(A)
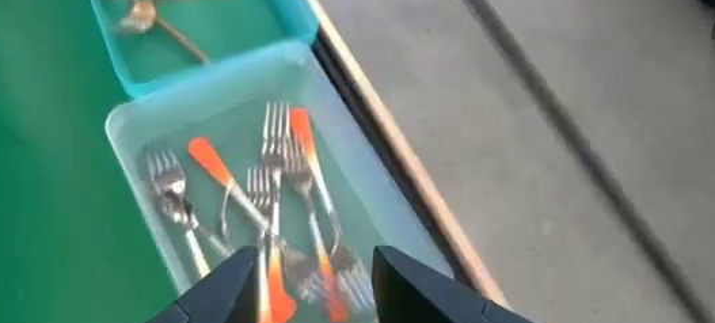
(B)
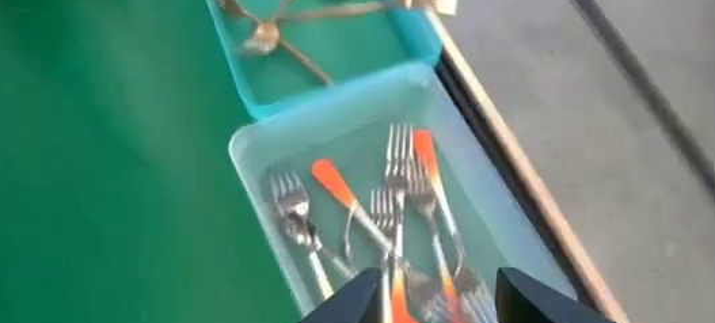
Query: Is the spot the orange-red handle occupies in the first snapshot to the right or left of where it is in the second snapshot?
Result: Left
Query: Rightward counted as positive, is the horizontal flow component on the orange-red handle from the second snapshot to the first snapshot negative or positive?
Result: Negative
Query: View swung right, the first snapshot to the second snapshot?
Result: No
